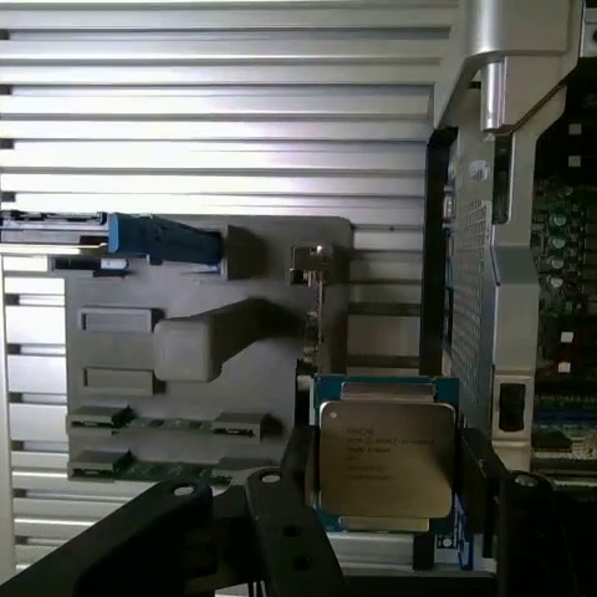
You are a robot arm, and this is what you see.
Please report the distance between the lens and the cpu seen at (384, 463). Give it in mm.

136 mm

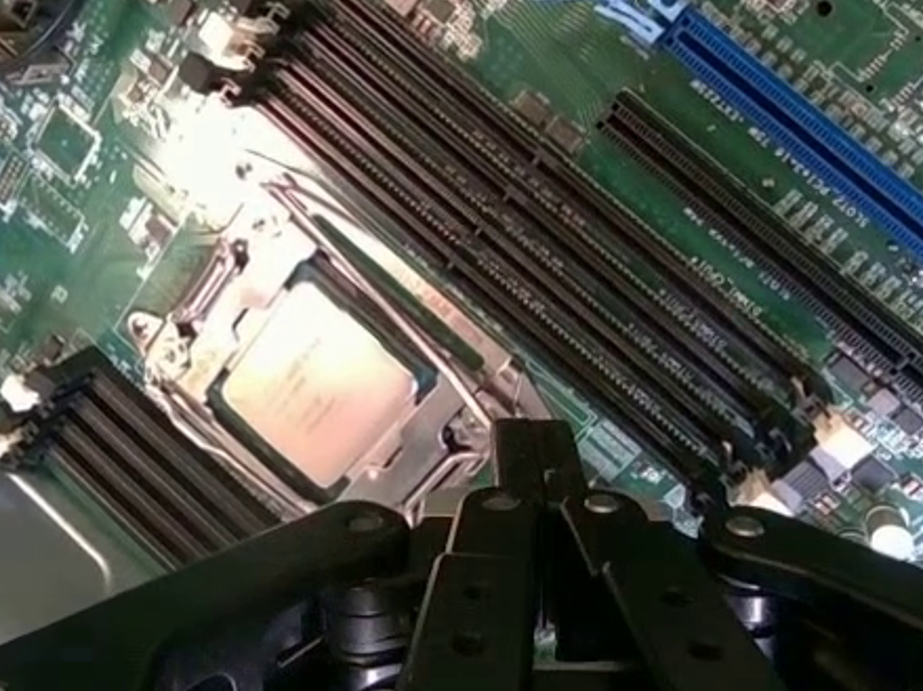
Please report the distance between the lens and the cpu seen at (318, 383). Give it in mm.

199 mm

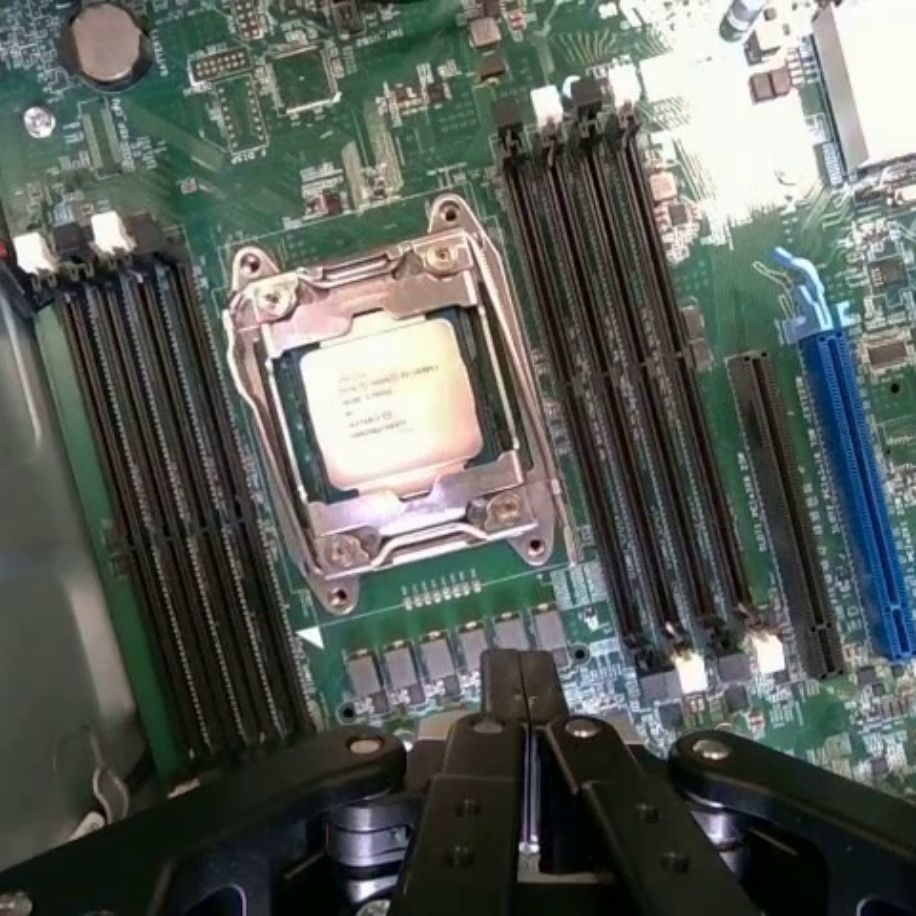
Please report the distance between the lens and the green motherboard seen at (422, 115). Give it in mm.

204 mm

